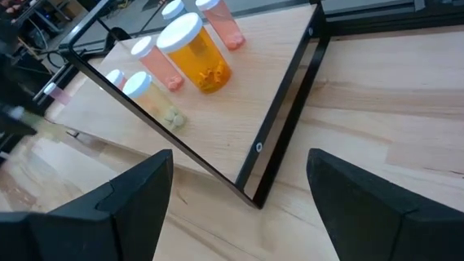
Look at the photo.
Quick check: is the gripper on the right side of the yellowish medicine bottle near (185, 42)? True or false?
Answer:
true
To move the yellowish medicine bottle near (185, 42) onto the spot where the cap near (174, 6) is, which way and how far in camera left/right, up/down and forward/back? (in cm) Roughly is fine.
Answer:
left 2 cm, up 5 cm and forward 6 cm
